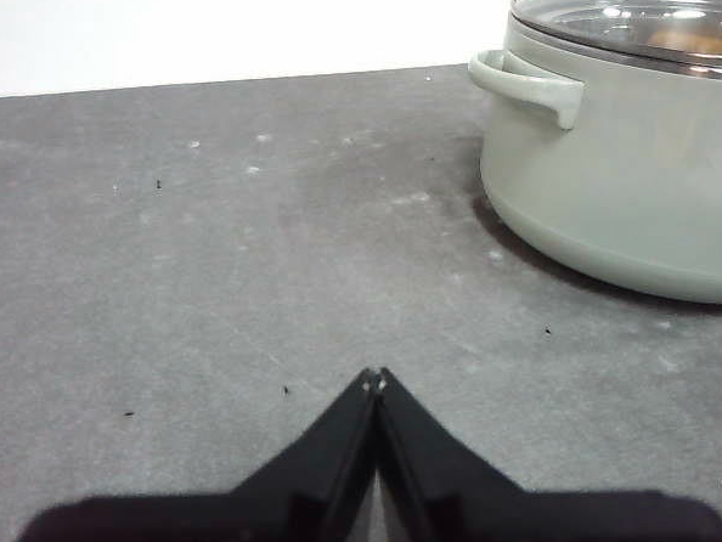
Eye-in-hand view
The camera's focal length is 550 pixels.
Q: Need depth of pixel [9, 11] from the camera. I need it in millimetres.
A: About 601 millimetres
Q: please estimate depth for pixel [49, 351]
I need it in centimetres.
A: About 29.6 centimetres
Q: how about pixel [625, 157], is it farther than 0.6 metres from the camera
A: No
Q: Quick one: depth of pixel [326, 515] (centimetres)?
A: About 7.3 centimetres
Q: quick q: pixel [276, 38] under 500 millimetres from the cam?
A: No
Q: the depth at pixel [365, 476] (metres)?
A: About 0.110 metres
